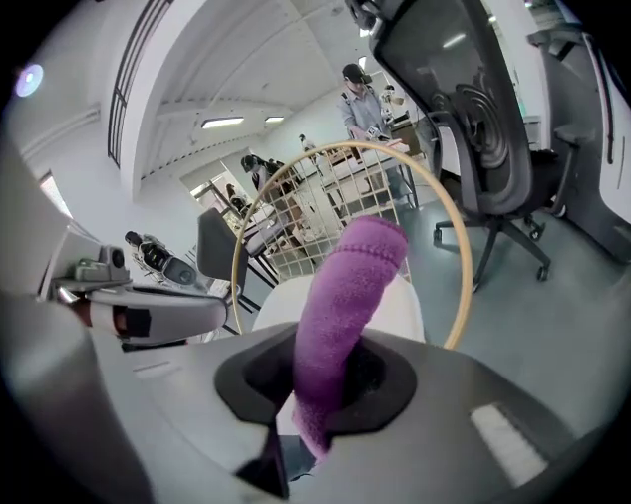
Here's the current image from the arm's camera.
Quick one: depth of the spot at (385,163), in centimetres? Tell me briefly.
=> The distance from the camera to the spot at (385,163) is 90.7 centimetres.
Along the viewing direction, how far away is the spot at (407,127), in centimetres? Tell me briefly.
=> In camera coordinates, the spot at (407,127) has a depth of 187.0 centimetres.
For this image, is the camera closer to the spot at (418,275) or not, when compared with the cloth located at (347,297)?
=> Nope.
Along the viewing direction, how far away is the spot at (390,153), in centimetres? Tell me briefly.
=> The distance between the lens and the spot at (390,153) is 20.4 centimetres.
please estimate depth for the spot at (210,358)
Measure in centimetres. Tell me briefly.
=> The distance between the lens and the spot at (210,358) is 4.4 centimetres.
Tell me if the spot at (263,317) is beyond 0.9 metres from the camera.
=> Nope.
